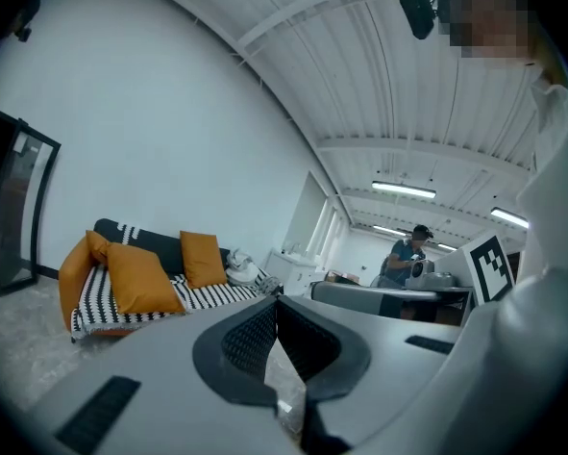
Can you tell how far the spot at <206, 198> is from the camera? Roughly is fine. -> about 133 cm
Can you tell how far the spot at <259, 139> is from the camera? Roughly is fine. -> about 161 cm
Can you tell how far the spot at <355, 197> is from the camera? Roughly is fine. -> about 360 cm
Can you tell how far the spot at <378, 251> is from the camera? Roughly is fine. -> about 482 cm
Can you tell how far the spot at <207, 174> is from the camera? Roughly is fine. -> about 127 cm
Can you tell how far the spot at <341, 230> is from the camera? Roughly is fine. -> about 508 cm
